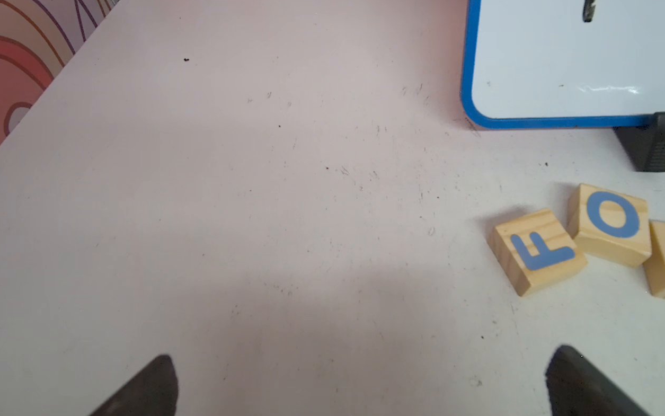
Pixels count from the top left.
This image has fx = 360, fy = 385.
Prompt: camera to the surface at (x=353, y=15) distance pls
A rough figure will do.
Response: About 29 cm

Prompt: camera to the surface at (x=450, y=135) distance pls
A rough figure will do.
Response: About 22 cm

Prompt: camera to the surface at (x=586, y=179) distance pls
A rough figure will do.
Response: About 19 cm

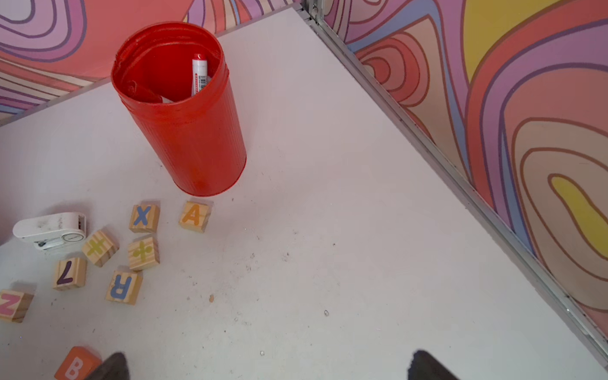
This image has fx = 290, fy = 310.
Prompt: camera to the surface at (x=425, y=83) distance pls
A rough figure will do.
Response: About 45 cm

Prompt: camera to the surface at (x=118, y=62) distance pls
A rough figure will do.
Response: About 27 cm

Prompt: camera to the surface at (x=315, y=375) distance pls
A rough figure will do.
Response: About 29 cm

